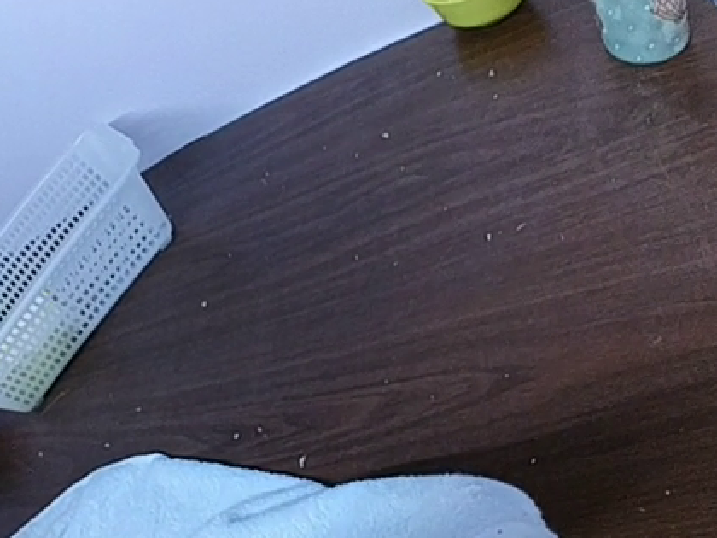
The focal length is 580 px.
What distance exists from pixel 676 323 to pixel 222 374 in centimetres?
33.2

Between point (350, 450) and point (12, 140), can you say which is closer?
point (350, 450)

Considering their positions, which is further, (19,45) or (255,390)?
(19,45)

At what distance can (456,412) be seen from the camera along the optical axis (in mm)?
329

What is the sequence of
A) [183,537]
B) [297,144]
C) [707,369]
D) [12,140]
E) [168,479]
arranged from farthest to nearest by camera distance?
[12,140] → [297,144] → [168,479] → [183,537] → [707,369]

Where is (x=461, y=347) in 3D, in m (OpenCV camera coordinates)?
(0.064, 0.048, 0.353)

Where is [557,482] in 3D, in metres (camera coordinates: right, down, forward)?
(0.105, 0.109, 0.275)

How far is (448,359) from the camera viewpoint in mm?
354

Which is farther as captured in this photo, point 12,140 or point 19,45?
point 12,140

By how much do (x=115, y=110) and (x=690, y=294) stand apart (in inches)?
27.80

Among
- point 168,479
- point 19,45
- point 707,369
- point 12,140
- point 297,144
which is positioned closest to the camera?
point 707,369

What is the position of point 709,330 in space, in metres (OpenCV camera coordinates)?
(0.192, 0.030, 0.276)

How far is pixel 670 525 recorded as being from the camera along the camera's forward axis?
0.23 meters

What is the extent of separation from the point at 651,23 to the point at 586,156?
120 millimetres

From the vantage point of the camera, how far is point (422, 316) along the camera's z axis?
1.254 feet

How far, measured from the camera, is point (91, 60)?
0.66 m

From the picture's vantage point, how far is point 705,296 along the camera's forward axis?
288mm

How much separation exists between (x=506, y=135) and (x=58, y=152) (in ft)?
2.15

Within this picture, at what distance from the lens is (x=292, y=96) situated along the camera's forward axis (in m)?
0.66

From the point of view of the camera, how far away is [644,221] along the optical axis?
33.5 centimetres

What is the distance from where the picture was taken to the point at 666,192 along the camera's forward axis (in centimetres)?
33.8

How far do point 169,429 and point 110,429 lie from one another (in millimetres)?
86

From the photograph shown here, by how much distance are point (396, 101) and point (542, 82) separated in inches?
5.73
